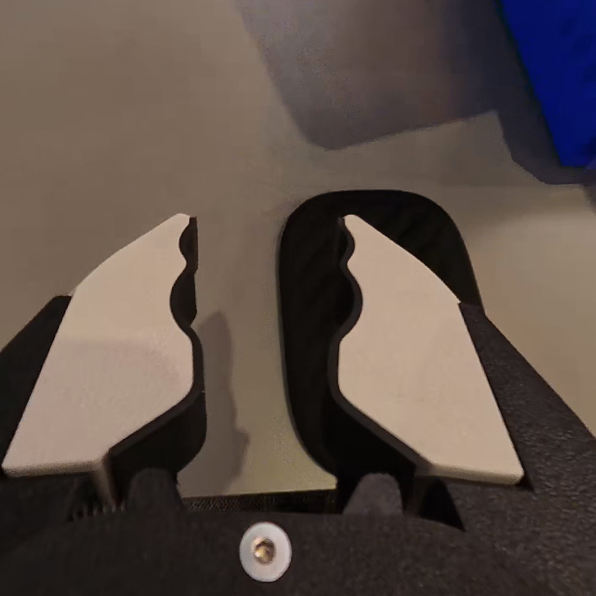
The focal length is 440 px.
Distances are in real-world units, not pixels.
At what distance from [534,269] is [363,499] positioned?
0.999 feet

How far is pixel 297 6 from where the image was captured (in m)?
0.373

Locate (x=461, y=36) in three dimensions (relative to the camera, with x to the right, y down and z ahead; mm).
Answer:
(149, -242, 383)

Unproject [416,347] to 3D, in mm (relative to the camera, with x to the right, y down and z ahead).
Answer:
(22, 8, 85)

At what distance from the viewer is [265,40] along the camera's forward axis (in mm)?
356

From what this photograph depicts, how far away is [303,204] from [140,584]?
26.6 centimetres

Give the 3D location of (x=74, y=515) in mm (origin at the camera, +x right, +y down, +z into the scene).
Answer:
(-29, 28, 59)

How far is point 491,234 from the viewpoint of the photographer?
0.324 m

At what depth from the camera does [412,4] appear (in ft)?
1.276

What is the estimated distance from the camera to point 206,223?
0.988ft

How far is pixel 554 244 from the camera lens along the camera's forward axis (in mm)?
327

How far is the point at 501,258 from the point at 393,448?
0.285 m

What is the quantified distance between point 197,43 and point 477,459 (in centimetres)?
38.8

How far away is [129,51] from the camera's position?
33.8cm

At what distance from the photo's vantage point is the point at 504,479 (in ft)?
0.220

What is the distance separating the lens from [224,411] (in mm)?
267
